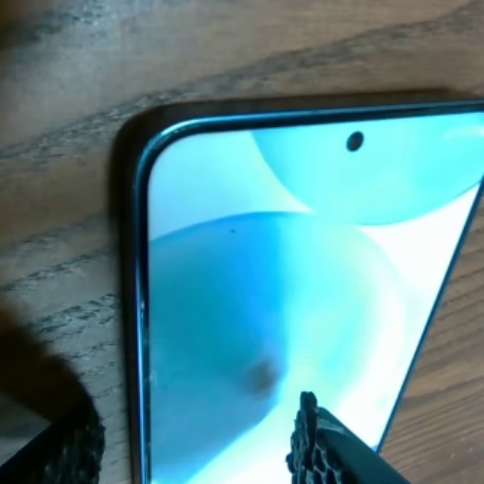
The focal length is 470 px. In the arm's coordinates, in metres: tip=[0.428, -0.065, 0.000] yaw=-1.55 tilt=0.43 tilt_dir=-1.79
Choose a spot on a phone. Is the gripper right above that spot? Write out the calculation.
Phone: at (302, 202)
Going straight down, the gripper lands at: (192, 416)
Error right in the image ≈ 0.020 m
Error up in the image ≈ 0.045 m
Image right, in the arm's axes = (cos(yaw), sin(yaw)) = (cos(-1.55), sin(-1.55)) = (0.021, -1.000)
Image up, in the arm's axes = (-sin(yaw), cos(yaw)) = (1.000, 0.021)
Move = error right × image right + error up × image up = 0.020 × (0.021, -1.000) + 0.045 × (1.000, 0.021) = (0.045, -0.019) m
Target = tip + move = (0.428, -0.065) + (0.045, -0.019) = (0.473, -0.084) m
Distance to move = √(0.045² + (-0.019)²) = 0.049 m
Lined up (within 0.02 m)? 0.049 ≥ 0.02, so no
